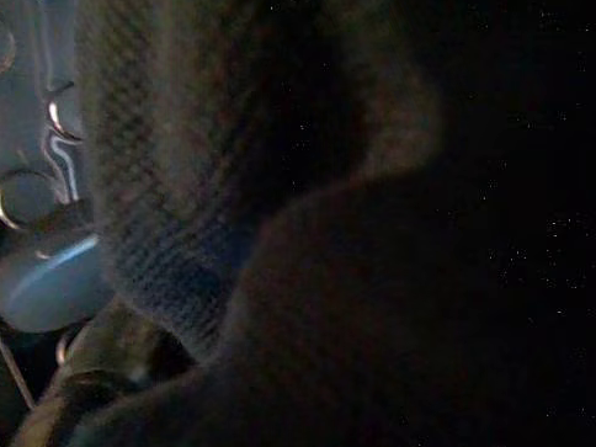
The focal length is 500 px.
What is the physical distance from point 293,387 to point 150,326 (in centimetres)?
2.0

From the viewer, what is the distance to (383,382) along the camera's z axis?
5.8cm

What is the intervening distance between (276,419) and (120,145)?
0.038 meters

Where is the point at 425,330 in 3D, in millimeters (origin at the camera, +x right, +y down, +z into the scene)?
(15, 12, 57)

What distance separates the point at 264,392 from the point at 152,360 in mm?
15

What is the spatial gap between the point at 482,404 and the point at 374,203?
0.084 feet

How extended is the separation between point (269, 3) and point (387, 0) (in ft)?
0.047

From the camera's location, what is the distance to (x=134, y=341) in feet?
0.209

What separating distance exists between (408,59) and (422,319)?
30 millimetres

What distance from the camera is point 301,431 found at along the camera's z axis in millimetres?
63

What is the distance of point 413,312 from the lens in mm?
57

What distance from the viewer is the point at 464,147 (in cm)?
5.6

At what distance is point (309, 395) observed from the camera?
2.39 inches

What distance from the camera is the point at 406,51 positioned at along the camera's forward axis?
0.059 meters

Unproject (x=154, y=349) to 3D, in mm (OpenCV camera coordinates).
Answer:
(-19, 16, 65)

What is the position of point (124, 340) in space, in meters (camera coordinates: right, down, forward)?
(-0.022, 0.015, 0.064)

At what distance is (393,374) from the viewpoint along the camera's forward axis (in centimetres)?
5.8

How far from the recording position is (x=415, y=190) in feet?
0.191
